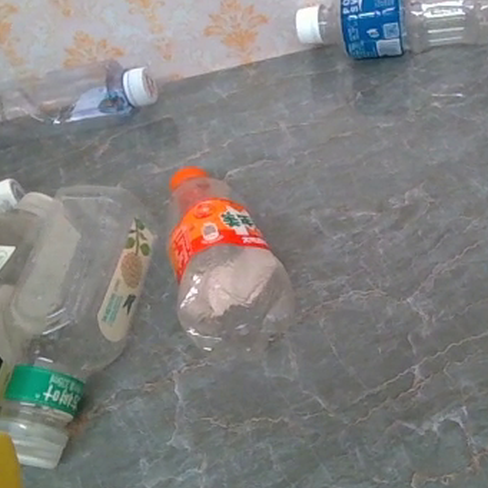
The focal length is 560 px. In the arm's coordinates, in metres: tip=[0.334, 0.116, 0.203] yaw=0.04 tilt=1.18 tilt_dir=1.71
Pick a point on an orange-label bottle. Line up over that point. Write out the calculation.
Orange-label bottle: at (218, 266)
Where the gripper would land: below the picture
Gap right in the picture ≈ -0.075 m
Gap up in the picture ≈ 0.153 m
Picture right, in the arm's axes = (cos(yaw), sin(yaw)) = (cos(0.04), sin(0.04)) = (0.999, 0.040)
Picture up, in the arm's axes = (-sin(yaw), cos(yaw)) = (-0.040, 0.999)
Move = gap right × picture right + gap up × picture up = -0.075 × (0.999, 0.040) + 0.153 × (-0.040, 0.999) = (-0.081, 0.150) m
Goal = tip + move = (0.334, 0.116) + (-0.081, 0.150) = (0.253, 0.266) m
Length of the move = √((-0.081)² + 0.150²) = 0.170 m
Lined up before the move (within 0.02 m)? 0.170 ≥ 0.02, so no
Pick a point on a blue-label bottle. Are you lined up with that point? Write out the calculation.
Blue-label bottle: at (397, 12)
Where the gripper would land: below the picture
Gap right in the picture ≈ 0.049 m
Gap up in the picture ≈ 0.394 m
Picture right, in the arm's axes = (cos(yaw), sin(yaw)) = (cos(0.04), sin(0.04)) = (0.999, 0.040)
Picture up, in the arm's axes = (-sin(yaw), cos(yaw)) = (-0.040, 0.999)
Move = gap right × picture right + gap up × picture up = 0.049 × (0.999, 0.040) + 0.394 × (-0.040, 0.999) = (0.033, 0.396) m
Goal = tip + move = (0.334, 0.116) + (0.033, 0.396) = (0.367, 0.512) m
Length of the move = √(0.033² + 0.396²) = 0.397 m
Lined up (within 0.02 m)? 0.397 ≥ 0.02, so no
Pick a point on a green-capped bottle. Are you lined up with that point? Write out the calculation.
Green-capped bottle: at (90, 286)
Where the gripper would land: below the picture
Gap right in the picture ≈ -0.156 m
Gap up in the picture ≈ 0.159 m
Picture right, in the arm's axes = (cos(yaw), sin(yaw)) = (cos(0.04), sin(0.04)) = (0.999, 0.040)
Picture up, in the arm's axes = (-sin(yaw), cos(yaw)) = (-0.040, 0.999)
Move = gap right × picture right + gap up × picture up = -0.156 × (0.999, 0.040) + 0.159 × (-0.040, 0.999) = (-0.162, 0.153) m
Goal = tip + move = (0.334, 0.116) + (-0.162, 0.153) = (0.172, 0.269) m
Length of the move = √((-0.162)² + 0.153²) = 0.223 m
Lined up (within 0.02 m)? 0.223 ≥ 0.02, so no
